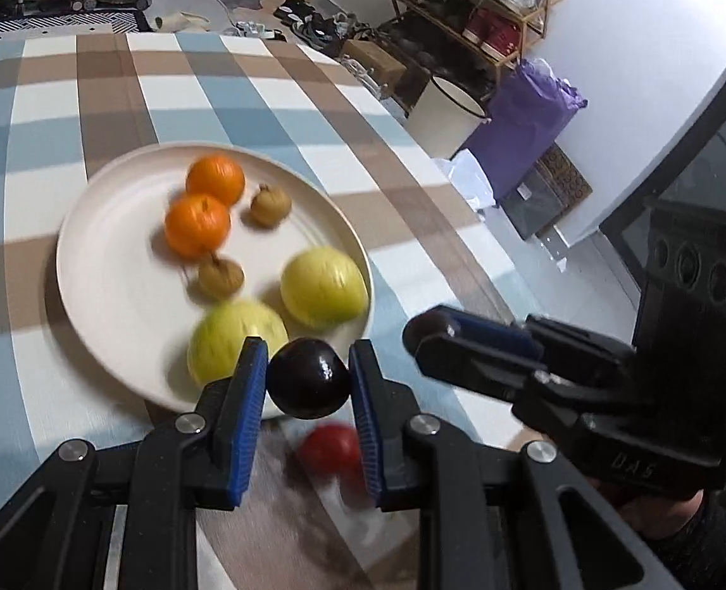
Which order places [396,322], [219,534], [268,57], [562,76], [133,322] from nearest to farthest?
[219,534], [133,322], [396,322], [268,57], [562,76]

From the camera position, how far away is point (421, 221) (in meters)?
0.377

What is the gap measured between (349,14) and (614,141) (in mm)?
1549

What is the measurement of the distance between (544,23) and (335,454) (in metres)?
1.638

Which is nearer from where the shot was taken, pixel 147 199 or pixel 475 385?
pixel 475 385

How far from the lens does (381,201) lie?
0.363 meters

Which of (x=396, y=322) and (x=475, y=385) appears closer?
(x=475, y=385)

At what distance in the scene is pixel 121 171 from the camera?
206mm

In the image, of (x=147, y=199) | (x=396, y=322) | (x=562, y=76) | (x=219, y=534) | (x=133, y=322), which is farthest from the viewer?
(x=562, y=76)

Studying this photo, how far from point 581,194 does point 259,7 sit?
1844mm

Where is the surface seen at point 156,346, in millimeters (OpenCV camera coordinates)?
(-110, 30, 188)

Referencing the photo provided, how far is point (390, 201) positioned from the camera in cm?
37.1

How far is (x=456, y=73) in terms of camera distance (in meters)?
1.396

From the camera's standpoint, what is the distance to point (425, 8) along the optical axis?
1.296 metres

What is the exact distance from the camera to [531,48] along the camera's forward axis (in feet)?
4.124

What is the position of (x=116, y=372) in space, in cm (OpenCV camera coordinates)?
(-10.9, 3.9, 14.9)

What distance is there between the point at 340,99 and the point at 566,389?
43.3 centimetres

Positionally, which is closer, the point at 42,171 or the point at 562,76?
the point at 42,171

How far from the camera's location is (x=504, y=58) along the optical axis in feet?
3.940

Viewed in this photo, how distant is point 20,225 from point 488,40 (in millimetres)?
1533

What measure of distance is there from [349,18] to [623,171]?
1535mm

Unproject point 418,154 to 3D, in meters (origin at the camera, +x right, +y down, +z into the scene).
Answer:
(0.072, -0.170, 0.456)

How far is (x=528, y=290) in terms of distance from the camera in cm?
41.3
